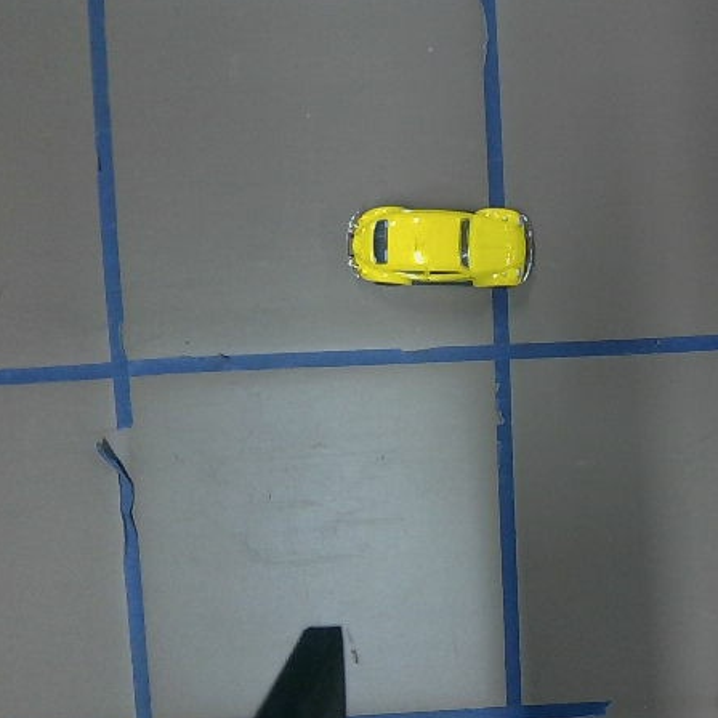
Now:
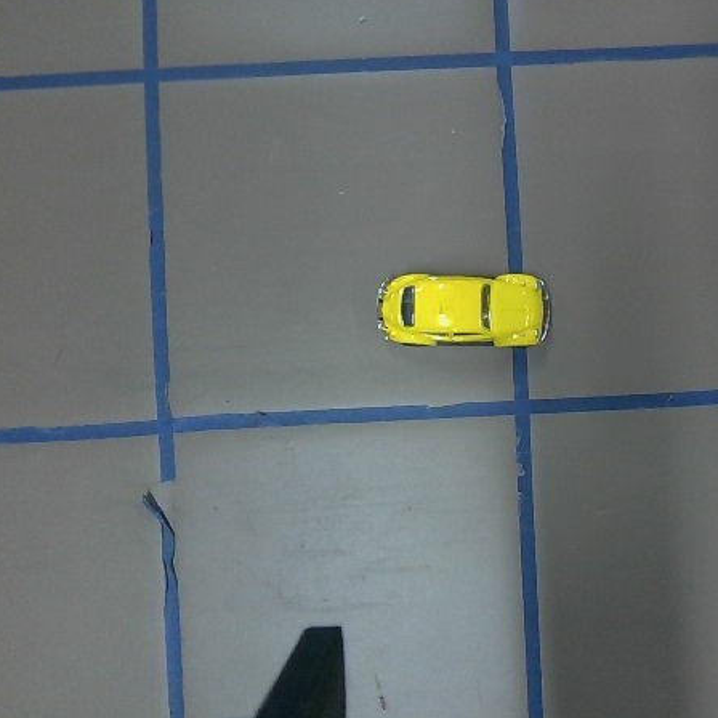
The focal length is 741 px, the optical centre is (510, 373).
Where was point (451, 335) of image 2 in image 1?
[426, 274]
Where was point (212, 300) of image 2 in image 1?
[167, 233]
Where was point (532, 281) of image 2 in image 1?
[515, 216]
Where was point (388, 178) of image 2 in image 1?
[359, 102]
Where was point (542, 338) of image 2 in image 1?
[524, 279]
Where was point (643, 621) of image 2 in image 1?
[624, 572]
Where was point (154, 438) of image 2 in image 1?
[108, 382]
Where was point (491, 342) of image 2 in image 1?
[469, 281]
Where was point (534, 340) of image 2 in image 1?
[516, 280]
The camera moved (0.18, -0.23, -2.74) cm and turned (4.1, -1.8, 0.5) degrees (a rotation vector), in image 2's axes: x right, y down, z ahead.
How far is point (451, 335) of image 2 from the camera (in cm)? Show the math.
In image 1: (426, 274)
Lens distortion: small
Corrected for the turn = (426, 274) rotated by (-4.1, 1.8, -0.5) degrees = (449, 328)
Shift in y = 328 − 335 = -7 px, too small to triangulate
Depth by eye ≈ 47.6 cm
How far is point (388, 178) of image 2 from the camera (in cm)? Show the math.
In image 1: (359, 102)
Lens distortion: small
Corrected for the turn = (359, 102) rotated by (-4.1, 1.8, -0.5) degrees = (384, 163)
Shift in y = 163 − 178 = -15 px
Pixels from centre = 163 − 373 = -210 px
Depth = (focal length × move down − pixels from centre × move ahead) / shift = (741 × (-0.23) − (-210) × (-2.74)) / (-15) = (-170.43 − 575.4) / (-15) = -745.83 / (-15) = 49.7 cm
